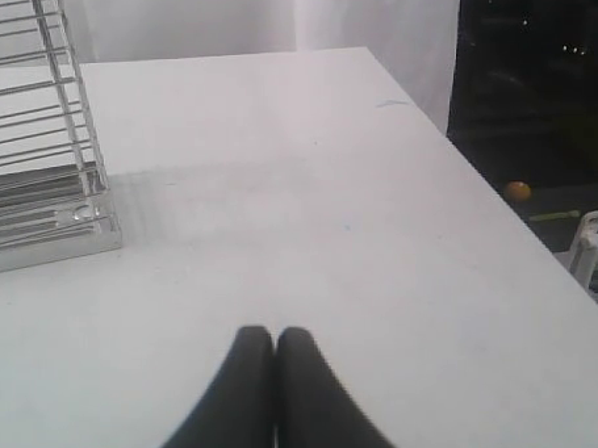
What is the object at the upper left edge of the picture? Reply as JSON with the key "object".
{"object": "wire rack"}
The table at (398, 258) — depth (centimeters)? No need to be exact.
about 43 centimeters
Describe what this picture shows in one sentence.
A mostly empty white tabletop seen from above, with a silver wire rack at the left edge, dark gripper fingers at the bottom, and a dark area beyond the table on the right.
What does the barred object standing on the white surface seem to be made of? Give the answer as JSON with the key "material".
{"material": "metal"}
